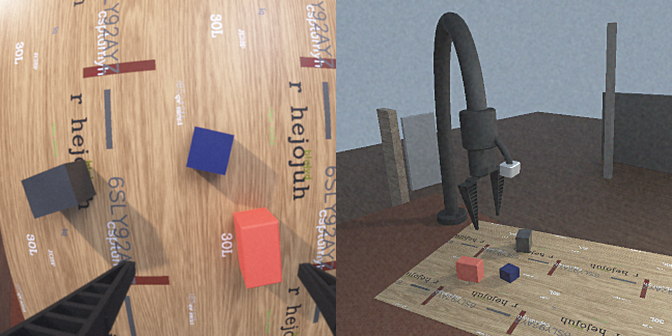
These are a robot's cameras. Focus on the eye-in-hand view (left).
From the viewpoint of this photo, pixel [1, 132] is 24.8 centimeters away.
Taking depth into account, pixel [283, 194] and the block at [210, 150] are 7.9 centimeters apart.
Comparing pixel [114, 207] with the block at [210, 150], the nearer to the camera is the block at [210, 150].
